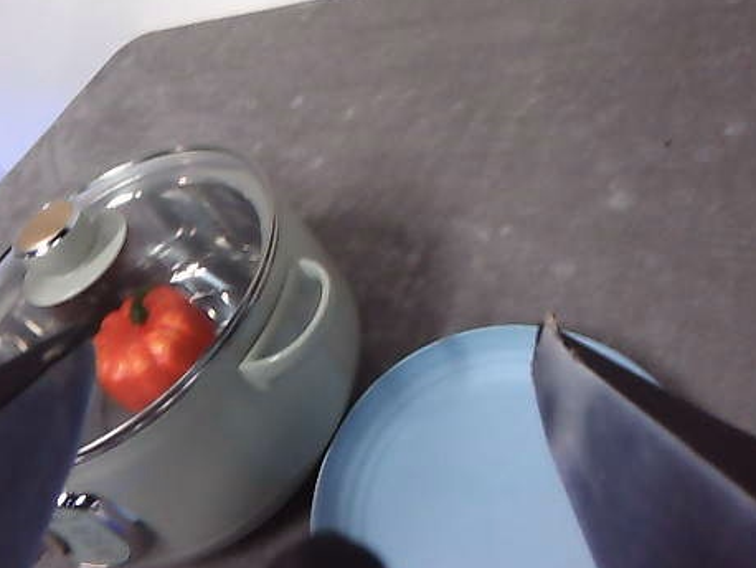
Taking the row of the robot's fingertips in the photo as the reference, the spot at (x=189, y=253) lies above it.
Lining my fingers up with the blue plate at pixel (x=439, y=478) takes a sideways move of 0.5 in to the right.
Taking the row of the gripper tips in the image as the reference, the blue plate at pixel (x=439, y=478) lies below it.
